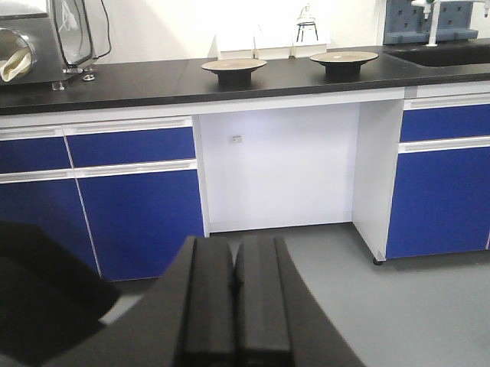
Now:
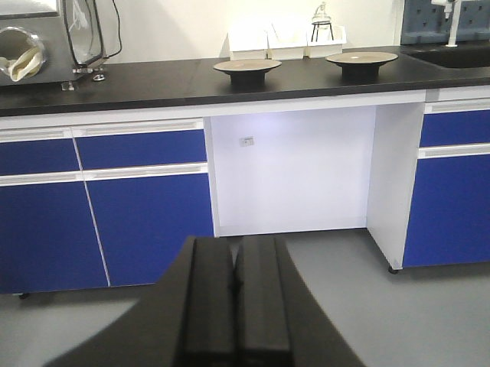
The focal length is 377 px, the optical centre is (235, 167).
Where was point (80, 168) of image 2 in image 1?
[71, 166]
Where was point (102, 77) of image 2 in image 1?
[92, 77]
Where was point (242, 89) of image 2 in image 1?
[229, 88]
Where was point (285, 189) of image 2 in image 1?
[273, 185]
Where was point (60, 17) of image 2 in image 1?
[50, 19]
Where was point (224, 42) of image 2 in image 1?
[212, 43]
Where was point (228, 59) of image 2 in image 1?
[216, 59]
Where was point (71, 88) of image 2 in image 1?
[62, 87]
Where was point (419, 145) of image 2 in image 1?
[400, 140]
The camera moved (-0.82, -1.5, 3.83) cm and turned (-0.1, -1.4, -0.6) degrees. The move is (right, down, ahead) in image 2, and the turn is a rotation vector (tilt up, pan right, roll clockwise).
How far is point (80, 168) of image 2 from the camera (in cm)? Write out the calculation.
In image 1: (71, 166)
Lens distortion: small
Corrected for the turn = (71, 166) rotated by (0.1, 1.4, 0.6) degrees = (82, 164)
Disparity in y = 164 - 168 = -4 px, too small to triangulate
Estimated depth ≈ 117.3 cm
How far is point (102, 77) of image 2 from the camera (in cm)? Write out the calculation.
In image 1: (92, 77)
Lens distortion: small
Corrected for the turn = (92, 77) rotated by (0.1, 1.4, 0.6) degrees = (103, 76)
Disparity in x = 103 - 102 = 1 px, too small to triangulate
Estimated depth ≈ 141.0 cm
